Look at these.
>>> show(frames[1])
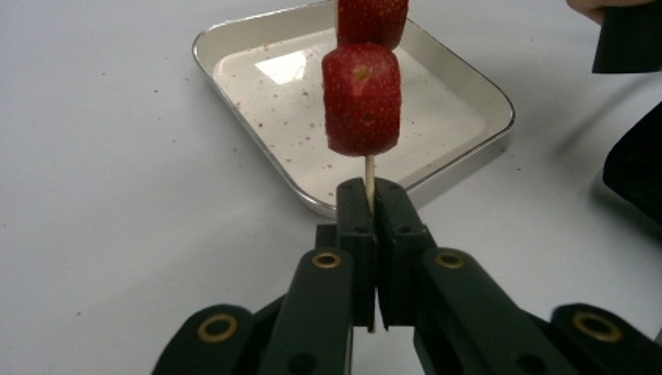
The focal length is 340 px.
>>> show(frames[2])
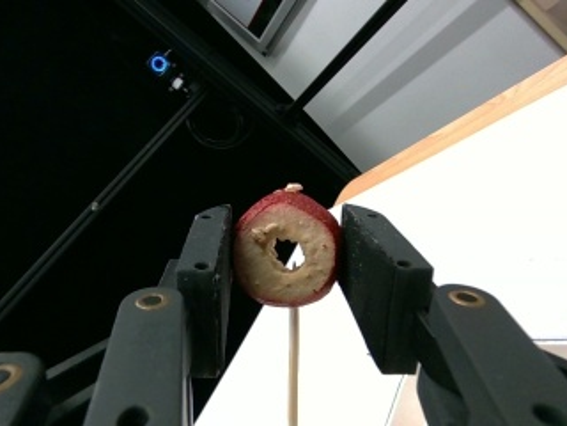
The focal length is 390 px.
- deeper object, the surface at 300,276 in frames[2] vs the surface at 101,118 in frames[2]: the surface at 101,118 in frames[2]
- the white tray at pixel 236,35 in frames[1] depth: 20.9 cm
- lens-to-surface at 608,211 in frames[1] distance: 18.9 cm
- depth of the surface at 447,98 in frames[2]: 156.7 cm
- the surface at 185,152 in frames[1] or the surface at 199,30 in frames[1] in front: the surface at 185,152 in frames[1]
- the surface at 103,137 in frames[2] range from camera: 131.7 cm
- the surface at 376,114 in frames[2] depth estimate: 175.2 cm
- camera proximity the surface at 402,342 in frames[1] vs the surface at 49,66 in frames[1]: the surface at 402,342 in frames[1]
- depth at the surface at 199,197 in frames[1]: 15.4 cm
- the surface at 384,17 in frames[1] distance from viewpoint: 8.2 cm
